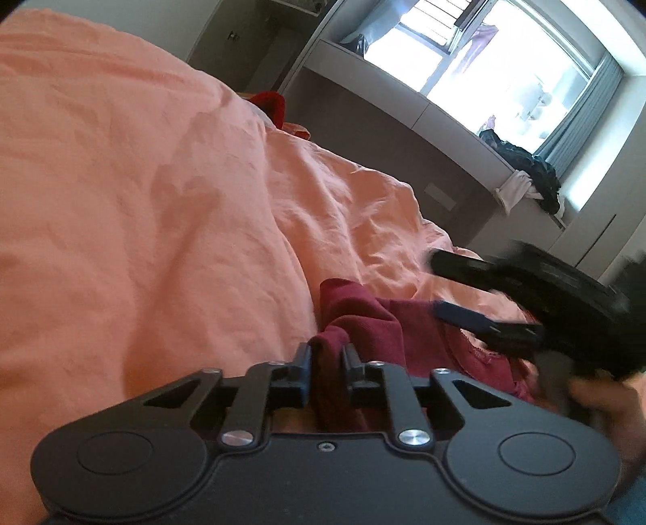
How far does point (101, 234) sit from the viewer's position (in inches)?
5.48

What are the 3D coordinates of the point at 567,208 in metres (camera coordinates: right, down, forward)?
(1.551, -0.465, 1.458)

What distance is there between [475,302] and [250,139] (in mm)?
454

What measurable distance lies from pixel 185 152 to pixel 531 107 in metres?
2.649

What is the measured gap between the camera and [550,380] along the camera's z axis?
0.181 meters

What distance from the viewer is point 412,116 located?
53.15 inches

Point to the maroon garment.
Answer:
[363,323]

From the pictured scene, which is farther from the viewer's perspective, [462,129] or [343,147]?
[343,147]

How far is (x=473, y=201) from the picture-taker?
71.10 inches

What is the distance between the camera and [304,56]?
1.205m

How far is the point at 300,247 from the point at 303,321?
12.8 cm

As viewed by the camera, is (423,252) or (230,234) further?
(423,252)

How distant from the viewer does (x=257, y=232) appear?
0.803 feet

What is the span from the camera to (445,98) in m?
1.873

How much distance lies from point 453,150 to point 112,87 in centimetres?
155.0

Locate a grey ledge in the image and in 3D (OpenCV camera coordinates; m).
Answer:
(404, 113), at (0.398, -0.852, 1.352)

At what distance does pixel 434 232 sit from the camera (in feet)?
1.908

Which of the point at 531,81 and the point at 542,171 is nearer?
the point at 542,171

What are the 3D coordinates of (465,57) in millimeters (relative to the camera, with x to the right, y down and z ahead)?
(1088, -1747, 1715)
